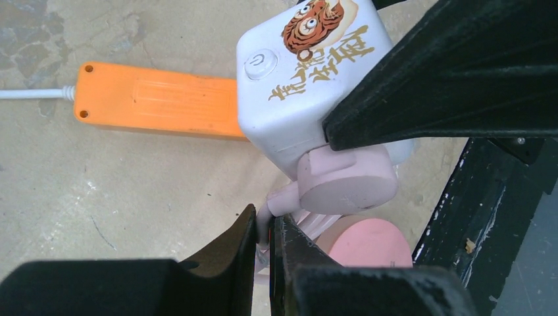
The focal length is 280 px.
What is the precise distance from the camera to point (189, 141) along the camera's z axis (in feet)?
0.857

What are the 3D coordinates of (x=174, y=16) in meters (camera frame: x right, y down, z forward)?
(-0.104, -0.137, 0.267)

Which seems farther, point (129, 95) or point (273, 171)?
point (273, 171)

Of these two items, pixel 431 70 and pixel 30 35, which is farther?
pixel 30 35

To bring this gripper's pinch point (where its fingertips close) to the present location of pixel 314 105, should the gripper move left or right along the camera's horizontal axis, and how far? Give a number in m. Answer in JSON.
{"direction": "right", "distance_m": 0.017}

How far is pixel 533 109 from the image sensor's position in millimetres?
77

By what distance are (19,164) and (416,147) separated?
1.235ft

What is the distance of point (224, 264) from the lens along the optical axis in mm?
76

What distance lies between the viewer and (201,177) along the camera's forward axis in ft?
0.856

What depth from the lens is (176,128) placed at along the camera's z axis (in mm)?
231

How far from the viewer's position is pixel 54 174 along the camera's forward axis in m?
0.235

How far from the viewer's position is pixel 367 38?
8.8cm

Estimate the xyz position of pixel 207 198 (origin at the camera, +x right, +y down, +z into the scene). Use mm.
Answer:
(-70, 35, 260)

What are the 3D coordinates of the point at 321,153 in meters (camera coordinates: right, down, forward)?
(0.013, -0.003, 0.099)

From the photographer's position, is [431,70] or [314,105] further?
[314,105]

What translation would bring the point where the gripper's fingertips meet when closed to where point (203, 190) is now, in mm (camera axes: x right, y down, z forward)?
(-66, 3, 112)

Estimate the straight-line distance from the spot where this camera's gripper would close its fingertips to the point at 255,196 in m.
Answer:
0.124

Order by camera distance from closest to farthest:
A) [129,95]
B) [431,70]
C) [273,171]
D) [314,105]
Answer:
[431,70] < [314,105] < [129,95] < [273,171]

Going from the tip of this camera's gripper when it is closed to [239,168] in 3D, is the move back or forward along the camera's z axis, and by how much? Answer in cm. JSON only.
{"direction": "forward", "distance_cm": 12.1}

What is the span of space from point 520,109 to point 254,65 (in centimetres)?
8.3

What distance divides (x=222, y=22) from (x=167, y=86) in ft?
0.313

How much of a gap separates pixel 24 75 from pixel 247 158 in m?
0.200

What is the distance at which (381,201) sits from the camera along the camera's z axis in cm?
10.7

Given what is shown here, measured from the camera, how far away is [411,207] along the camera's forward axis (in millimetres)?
307

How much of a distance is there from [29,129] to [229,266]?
0.261 meters

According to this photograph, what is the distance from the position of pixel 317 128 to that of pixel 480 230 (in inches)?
12.66

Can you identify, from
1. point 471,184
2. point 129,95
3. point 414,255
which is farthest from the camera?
point 471,184
